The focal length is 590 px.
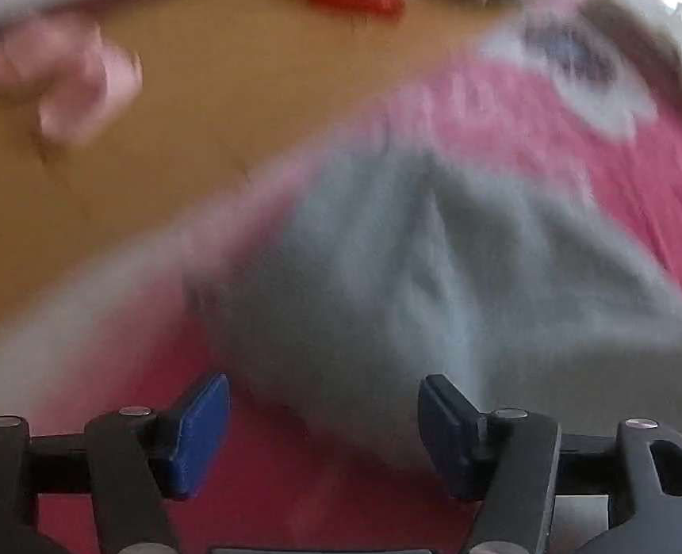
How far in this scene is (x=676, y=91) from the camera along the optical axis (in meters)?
0.709

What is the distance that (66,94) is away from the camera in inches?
30.41

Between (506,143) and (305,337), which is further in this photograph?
(506,143)

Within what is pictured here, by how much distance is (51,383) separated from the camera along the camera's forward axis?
21.0 cm

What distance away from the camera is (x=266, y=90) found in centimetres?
104.0

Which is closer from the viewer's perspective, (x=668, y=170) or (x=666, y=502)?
(x=666, y=502)

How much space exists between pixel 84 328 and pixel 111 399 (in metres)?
0.039

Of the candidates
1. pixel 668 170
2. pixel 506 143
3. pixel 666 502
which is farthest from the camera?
pixel 668 170

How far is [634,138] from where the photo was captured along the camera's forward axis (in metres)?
0.564

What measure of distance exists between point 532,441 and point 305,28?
1.256 meters

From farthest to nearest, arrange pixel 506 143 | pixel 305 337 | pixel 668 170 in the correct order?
1. pixel 668 170
2. pixel 506 143
3. pixel 305 337

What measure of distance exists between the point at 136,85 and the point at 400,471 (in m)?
0.855

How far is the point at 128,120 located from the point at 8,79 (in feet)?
0.674

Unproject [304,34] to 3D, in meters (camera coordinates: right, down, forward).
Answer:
(-0.077, -0.516, 1.191)

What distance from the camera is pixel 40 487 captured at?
0.285ft

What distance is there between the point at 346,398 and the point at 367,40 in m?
1.225

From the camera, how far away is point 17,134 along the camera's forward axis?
76.1cm

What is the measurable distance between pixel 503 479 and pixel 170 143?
88.0cm

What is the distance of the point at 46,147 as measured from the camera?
772 millimetres

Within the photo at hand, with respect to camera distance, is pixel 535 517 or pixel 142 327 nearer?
pixel 535 517

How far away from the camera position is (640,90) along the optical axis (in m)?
0.658

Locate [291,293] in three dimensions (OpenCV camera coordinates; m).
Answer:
(-0.019, 0.006, 0.225)

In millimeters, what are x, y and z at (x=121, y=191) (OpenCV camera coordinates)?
(-311, -119, 796)
